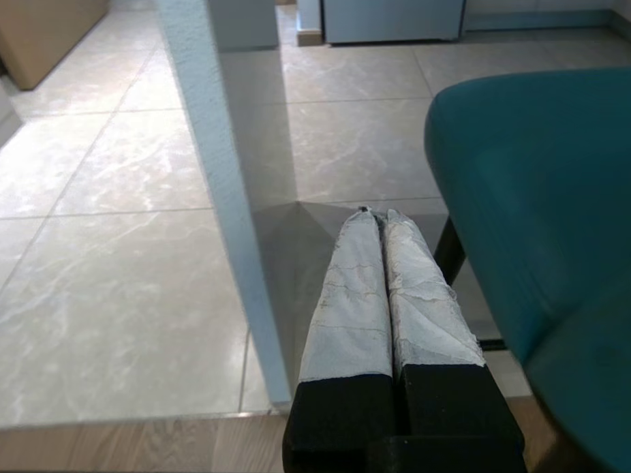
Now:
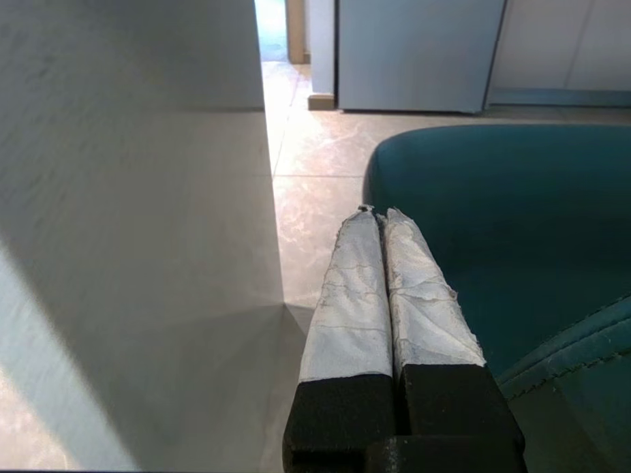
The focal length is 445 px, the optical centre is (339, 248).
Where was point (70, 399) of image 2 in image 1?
[226, 153]
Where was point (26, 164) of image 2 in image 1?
out of view
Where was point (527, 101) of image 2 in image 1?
[502, 26]
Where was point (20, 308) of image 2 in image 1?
[214, 81]
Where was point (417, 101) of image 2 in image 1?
[400, 31]
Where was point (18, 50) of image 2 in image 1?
out of view
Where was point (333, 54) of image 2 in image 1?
out of view
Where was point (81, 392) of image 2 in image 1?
[232, 148]
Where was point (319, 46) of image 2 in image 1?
out of view
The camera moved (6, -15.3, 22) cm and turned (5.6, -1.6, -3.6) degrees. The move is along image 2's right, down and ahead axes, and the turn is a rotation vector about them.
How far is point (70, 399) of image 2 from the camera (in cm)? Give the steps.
In image 1: (226, 153)
Lens distortion: small
Corrected for the turn = (226, 153) rotated by (-5.6, 1.6, 3.6) degrees = (246, 192)
Parallax in y = 192 - 399 = -207 px
Pixels from centre = 192 - 248 = -56 px
Depth = (focal length * move down - pixels from centre * move ahead) / parallax = (445 * (-15.3) - (-56) * 22) / (-207) = (-6808.5 - (-1232)) / (-207) = -5576.5 / (-207) = 26.9 cm
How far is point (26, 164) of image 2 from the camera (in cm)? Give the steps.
In image 1: out of view, so can't triangulate
Depth by eye: about 19.9 cm
